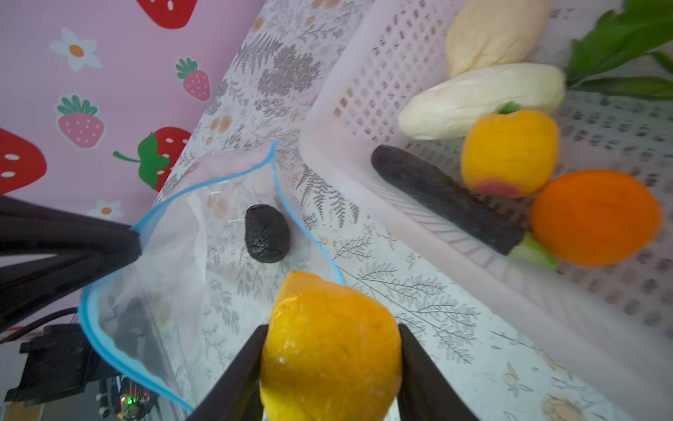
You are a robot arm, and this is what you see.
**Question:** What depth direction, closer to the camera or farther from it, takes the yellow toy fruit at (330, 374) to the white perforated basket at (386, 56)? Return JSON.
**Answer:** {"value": "farther"}

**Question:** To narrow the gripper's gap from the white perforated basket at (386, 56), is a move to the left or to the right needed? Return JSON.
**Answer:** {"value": "right"}

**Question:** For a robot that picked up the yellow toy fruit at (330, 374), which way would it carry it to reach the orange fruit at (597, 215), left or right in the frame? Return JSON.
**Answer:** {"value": "right"}

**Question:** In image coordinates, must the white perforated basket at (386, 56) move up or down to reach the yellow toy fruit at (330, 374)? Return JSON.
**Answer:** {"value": "down"}

